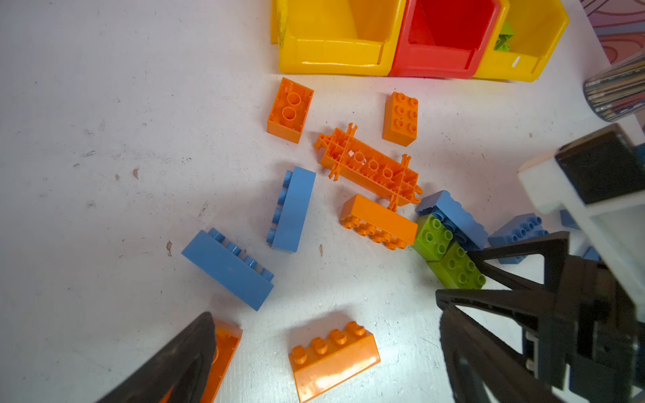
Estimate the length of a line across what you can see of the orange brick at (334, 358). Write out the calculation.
Real size ≈ 6.3 cm
Opposite edges: (294, 378), (375, 340)
Size in pixels = sqrt((375 - 294)^2 + (378 - 340)^2) = 89 px
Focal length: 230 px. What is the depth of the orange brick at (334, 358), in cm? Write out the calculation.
Distance = focal length * real size / size in pixels = 230 * 6.3 / 89 = 16.3 cm
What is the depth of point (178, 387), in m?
0.082
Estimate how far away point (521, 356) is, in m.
0.157
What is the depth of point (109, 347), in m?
0.154
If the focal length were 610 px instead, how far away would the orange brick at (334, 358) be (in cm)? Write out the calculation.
Distance = focal length * real size / size in pixels = 610 * 6.3 / 89 = 43.2 cm
